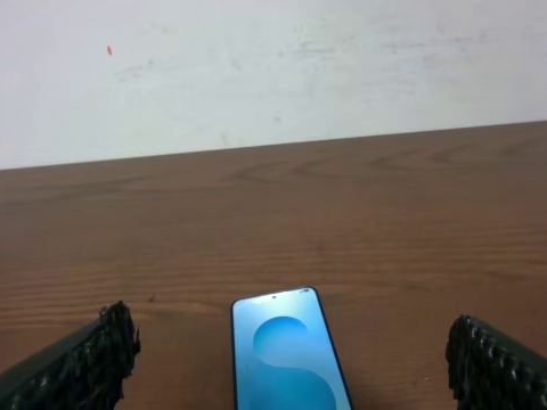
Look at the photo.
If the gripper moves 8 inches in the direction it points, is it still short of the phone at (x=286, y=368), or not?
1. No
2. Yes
1
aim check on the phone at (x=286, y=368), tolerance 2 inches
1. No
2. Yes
1
